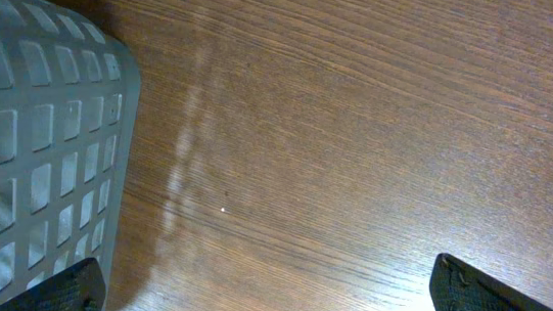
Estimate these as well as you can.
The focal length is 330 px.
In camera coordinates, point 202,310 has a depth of 33 cm.
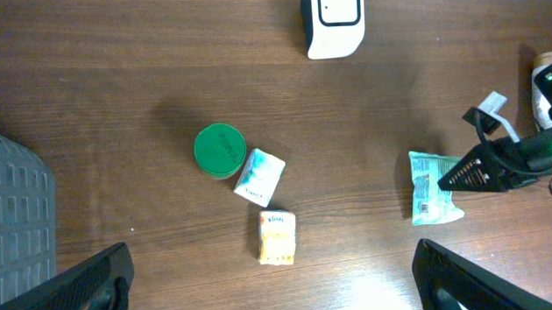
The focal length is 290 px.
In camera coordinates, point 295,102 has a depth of 48 cm.
